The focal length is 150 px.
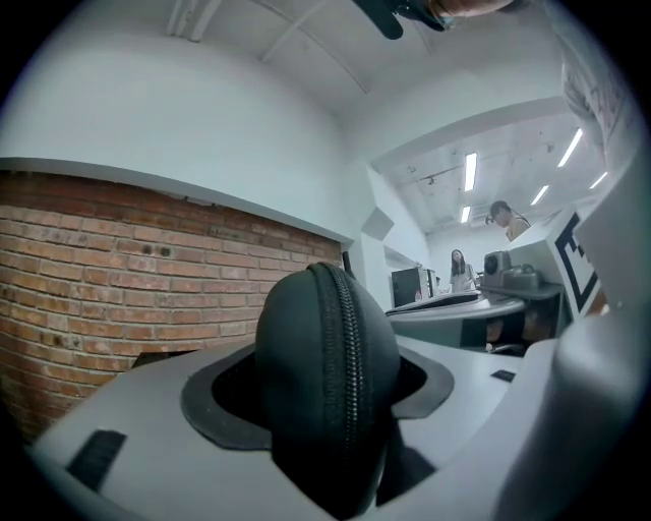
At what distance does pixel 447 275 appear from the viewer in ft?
14.083

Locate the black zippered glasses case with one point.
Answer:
[326,377]
